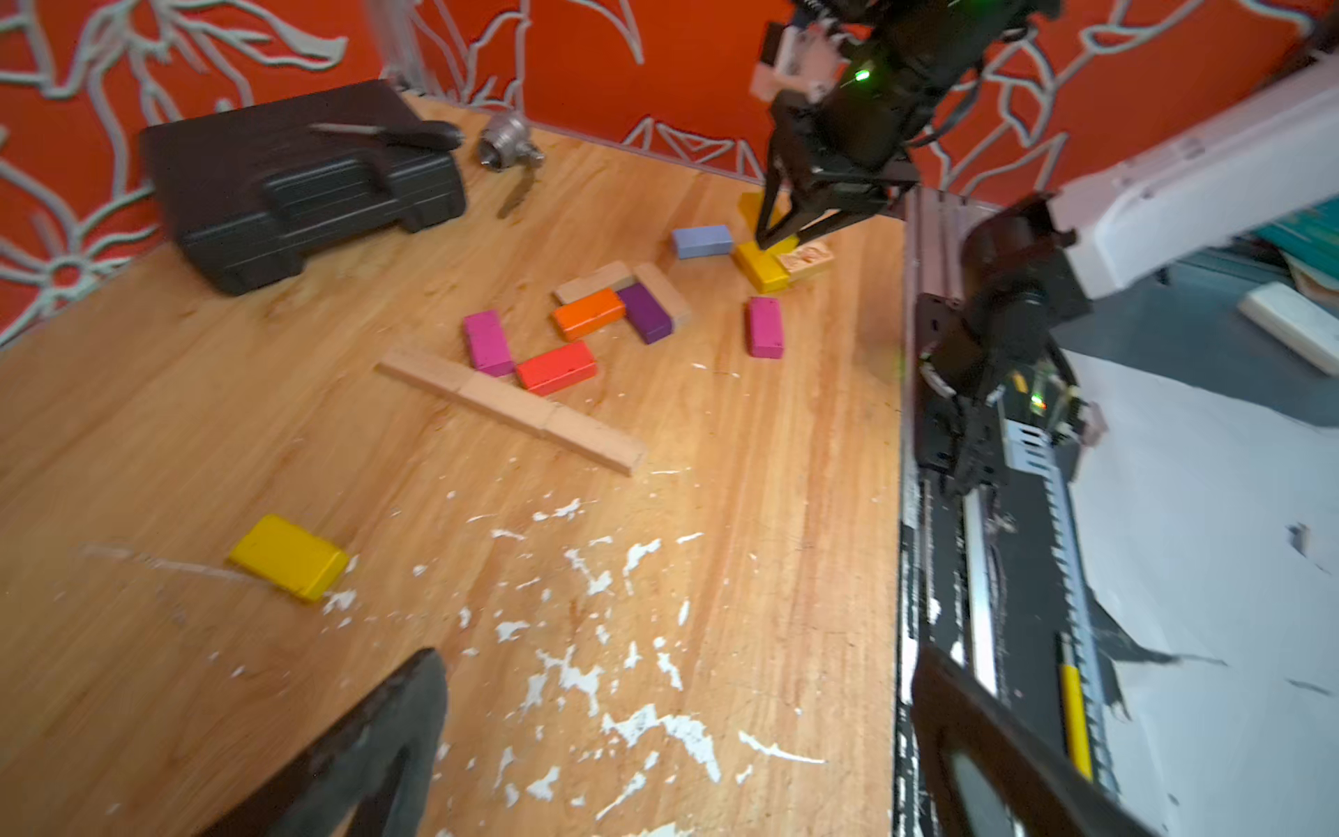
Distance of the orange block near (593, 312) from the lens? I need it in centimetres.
approx. 43.0cm
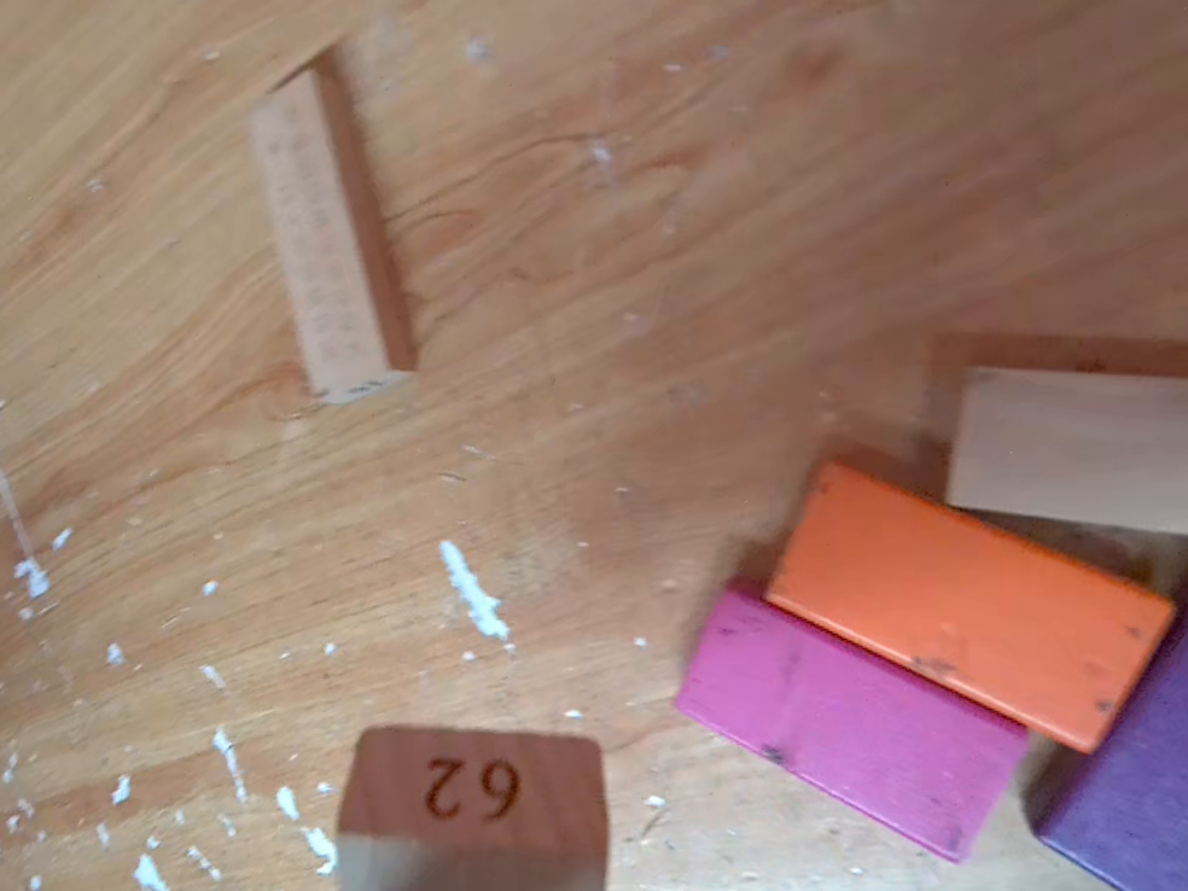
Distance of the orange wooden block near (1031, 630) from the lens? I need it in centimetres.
approx. 14.7cm
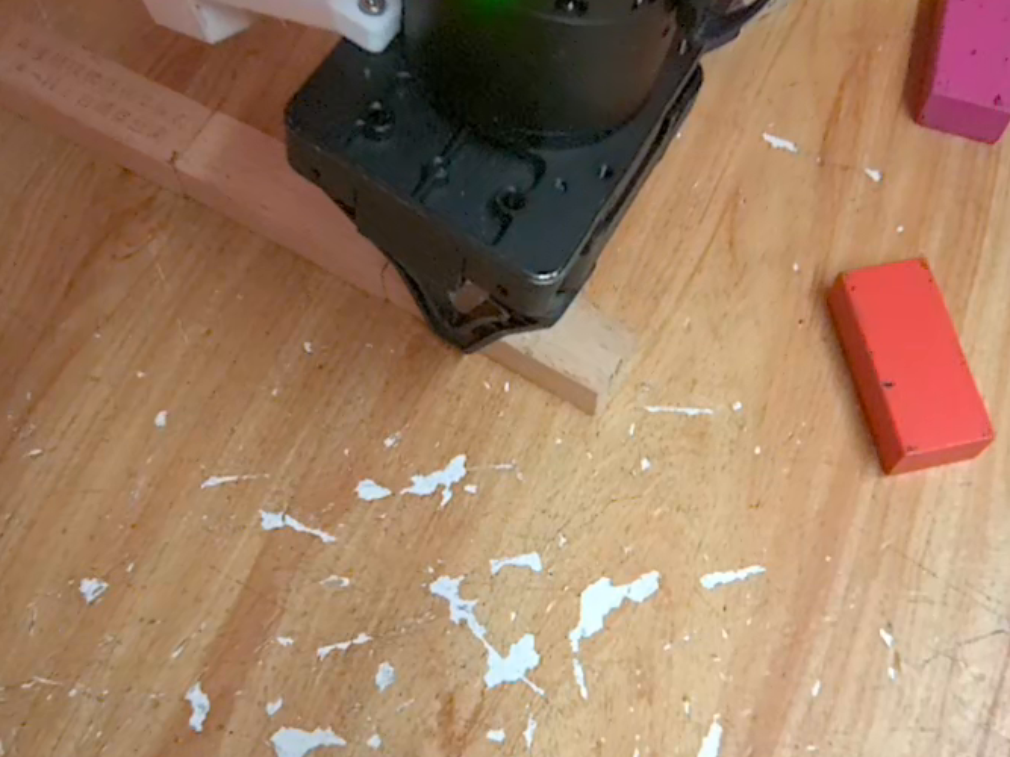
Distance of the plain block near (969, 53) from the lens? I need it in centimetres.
approx. 35.4cm
